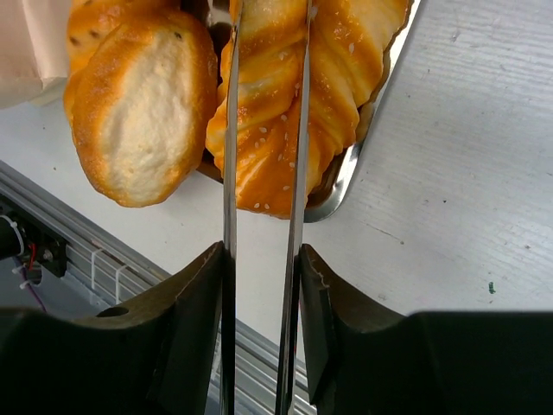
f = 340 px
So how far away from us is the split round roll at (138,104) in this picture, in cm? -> It's roughly 21.4 centimeters from the lens.
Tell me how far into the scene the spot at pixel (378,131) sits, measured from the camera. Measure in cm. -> 22.6 centimeters or so.
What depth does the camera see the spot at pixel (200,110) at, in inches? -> The spot at pixel (200,110) sits about 9.2 inches away.
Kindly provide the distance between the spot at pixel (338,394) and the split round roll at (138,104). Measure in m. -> About 0.207 meters apart.
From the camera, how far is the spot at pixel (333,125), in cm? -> 20.0 centimeters or so.
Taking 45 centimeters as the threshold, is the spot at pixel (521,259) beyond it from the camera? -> no
